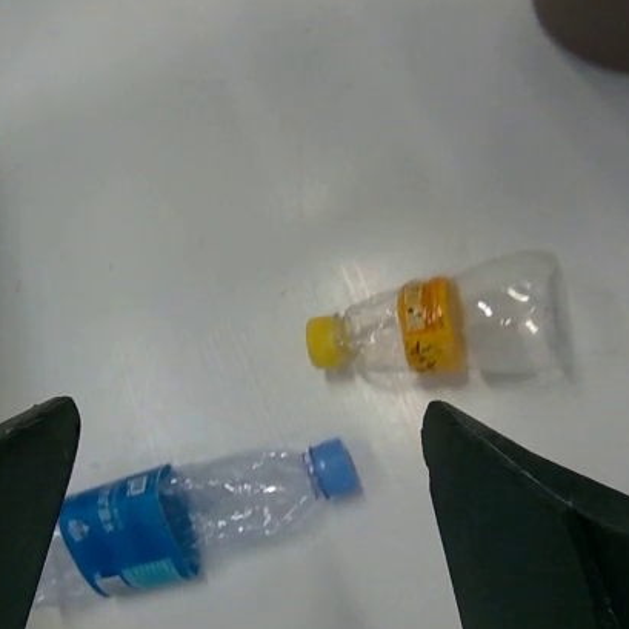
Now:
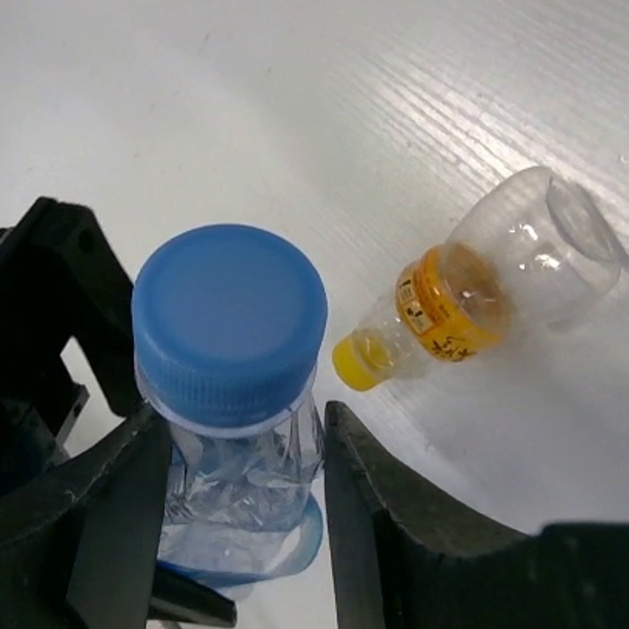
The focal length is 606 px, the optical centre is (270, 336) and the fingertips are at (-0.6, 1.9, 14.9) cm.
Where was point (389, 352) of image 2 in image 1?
[359, 343]
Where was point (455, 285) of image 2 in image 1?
[452, 308]
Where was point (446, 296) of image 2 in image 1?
[447, 311]
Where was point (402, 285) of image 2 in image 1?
[410, 289]
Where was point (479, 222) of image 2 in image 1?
[479, 276]
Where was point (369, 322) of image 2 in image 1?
[356, 312]
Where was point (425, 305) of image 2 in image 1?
[426, 310]
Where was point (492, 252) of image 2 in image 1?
[475, 303]
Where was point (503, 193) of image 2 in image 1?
[513, 260]
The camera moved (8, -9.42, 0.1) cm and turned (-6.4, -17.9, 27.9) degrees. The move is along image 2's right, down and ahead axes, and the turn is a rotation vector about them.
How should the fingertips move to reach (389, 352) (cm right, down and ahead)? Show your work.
Match in image 1: (359, 343)
Lens distortion: small
Without the rotation = (359, 343) rotated by (6.4, 17.9, -27.9) degrees = (537, 178)
Parallax in y = 178 - 352 = -174 px
Pixels from centre = 178 - 336 = -158 px
Depth = (focal length · move down - pixels from centre · move ahead) / parallax = (606 · (-9.42) - (-158) · 0.1) / (-174) = (-5708.52 - (-15.8)) / (-174) = -5692.72 / (-174) = 32.7 cm
Right of the camera = (x - centre x) · depth / focal length = (389 - 270) · 32.7 / 606 = 6.4 cm
Down from the camera = (y - centre y) · depth / focal length = (352 - 336) · 32.7 / 606 = 0.9 cm
Offset = (right, down, depth) - fingertips = (6.4, 0.9, 32.7) - (-0.6, 1.9, 14.9) = (7.0, -1.0, 17.8) cm
If I closed now, would that point be between the fingertips? no
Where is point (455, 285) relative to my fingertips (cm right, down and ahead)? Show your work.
Match in image 1: (452, 308)
Lens distortion: small
Without the rotation = (452, 308) rotated by (6.4, 17.9, -27.9) degrees = (625, 84)
Parallax in y = 84 - 285 = -201 px
Pixels from centre = 84 - 336 = -252 px
Depth = (focal length · move down - pixels from centre · move ahead) / parallax = (606 · (-9.42) - (-252) · 0.1) / (-201) = (-5708.52 - (-25.2)) / (-201) = -5683.32 / (-201) = 28.3 cm
Right of the camera = (x - centre x) · depth / focal length = (455 - 270) · 28.3 / 606 = 8.6 cm
Down from the camera = (y - centre y) · depth / focal length = (285 - 336) · 28.3 / 606 = -2.4 cm
Offset = (right, down, depth) - fingertips = (8.6, -2.4, 28.3) - (-0.6, 1.9, 14.9) = (9.2, -4.3, 13.4) cm
If I closed now, would that point be between the fingertips? no
